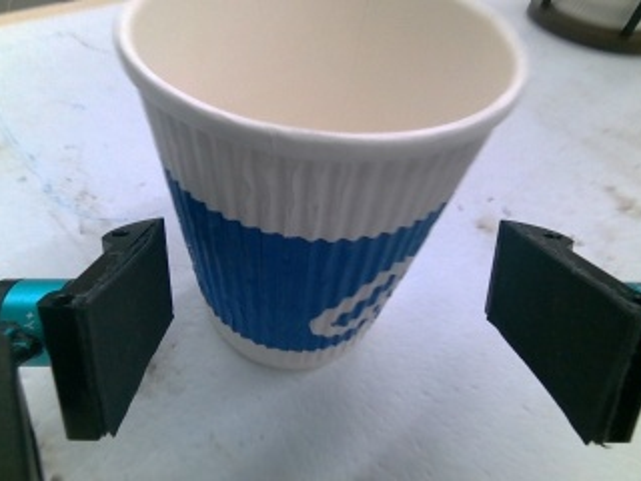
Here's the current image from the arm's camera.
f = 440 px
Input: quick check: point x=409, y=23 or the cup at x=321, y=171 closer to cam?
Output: the cup at x=321, y=171
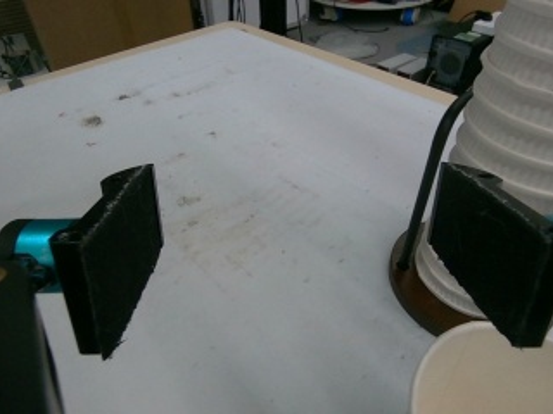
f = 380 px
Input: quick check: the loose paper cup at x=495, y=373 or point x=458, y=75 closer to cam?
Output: the loose paper cup at x=495, y=373
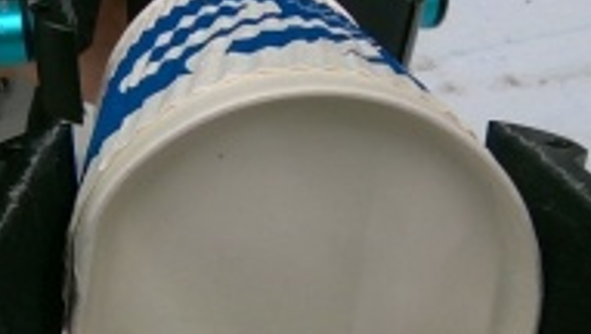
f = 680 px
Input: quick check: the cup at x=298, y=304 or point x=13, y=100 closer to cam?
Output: the cup at x=298, y=304
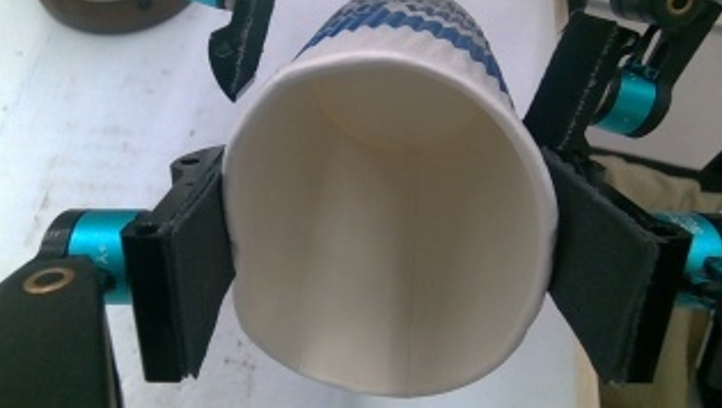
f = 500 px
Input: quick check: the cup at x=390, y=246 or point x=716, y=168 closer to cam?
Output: the cup at x=390, y=246
